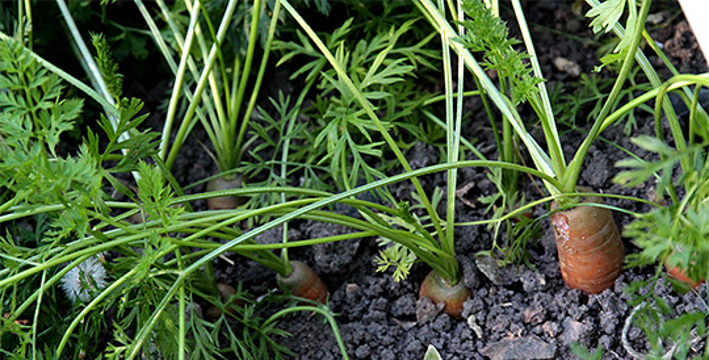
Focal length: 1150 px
Question: Do you know how wide the carrot @ (588, 246) is?
Answer: 1.4in

